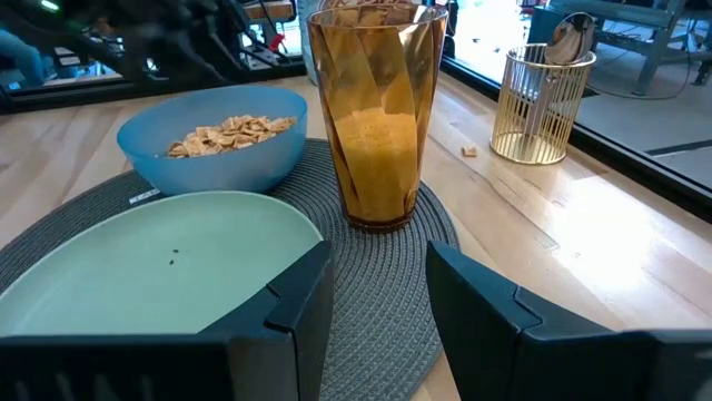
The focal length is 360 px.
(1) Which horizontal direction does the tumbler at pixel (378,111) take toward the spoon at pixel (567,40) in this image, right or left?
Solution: Right
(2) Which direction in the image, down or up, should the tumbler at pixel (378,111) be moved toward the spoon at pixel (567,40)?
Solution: Up
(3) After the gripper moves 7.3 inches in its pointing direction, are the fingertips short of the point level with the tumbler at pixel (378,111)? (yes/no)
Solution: No
